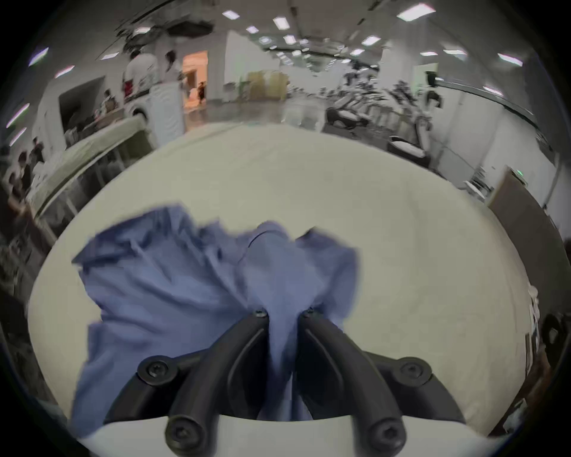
| sensor-to-blue short-sleeved shirt located at (161, 284) distance | 13.9 cm |
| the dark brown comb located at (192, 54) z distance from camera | No dark brown comb in view |
| depth to the surface at (207, 271) | 17.9 cm |
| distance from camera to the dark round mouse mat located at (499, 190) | Not found |
